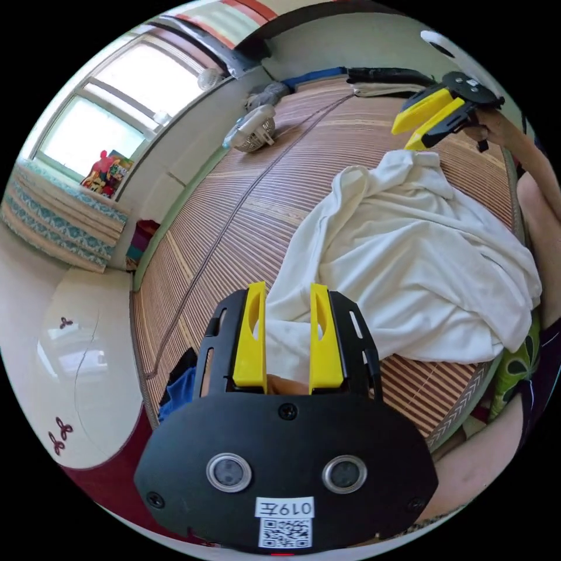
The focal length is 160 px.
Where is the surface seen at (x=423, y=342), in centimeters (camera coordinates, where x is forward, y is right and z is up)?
(20.0, 22.8, -9.4)

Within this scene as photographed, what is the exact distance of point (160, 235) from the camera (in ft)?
3.721

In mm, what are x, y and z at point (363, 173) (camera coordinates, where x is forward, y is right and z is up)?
(249, 151, 211)

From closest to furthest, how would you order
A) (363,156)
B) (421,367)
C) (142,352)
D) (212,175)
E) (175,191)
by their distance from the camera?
(421,367)
(363,156)
(142,352)
(212,175)
(175,191)

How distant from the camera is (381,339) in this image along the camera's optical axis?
22.5cm

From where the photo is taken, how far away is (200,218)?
30.33 inches

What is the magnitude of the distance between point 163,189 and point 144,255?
666 millimetres

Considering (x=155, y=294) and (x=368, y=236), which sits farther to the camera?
(x=155, y=294)

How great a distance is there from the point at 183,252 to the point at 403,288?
35.91 inches

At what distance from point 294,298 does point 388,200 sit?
0.299 m

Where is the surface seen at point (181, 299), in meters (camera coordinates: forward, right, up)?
(0.628, -0.441, -0.062)

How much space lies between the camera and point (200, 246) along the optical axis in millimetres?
665

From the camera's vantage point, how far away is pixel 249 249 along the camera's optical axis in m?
0.474

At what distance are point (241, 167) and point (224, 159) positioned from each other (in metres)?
0.435

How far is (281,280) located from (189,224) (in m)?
0.820

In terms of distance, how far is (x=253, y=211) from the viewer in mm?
524

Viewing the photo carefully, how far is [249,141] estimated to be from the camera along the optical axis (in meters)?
0.672

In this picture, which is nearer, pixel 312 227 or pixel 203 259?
pixel 312 227

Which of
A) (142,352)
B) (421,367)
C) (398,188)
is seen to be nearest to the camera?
(421,367)

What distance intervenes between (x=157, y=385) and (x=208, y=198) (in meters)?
1.046

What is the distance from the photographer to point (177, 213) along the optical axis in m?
1.087

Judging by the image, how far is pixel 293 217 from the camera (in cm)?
42.2

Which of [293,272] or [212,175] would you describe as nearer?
[293,272]
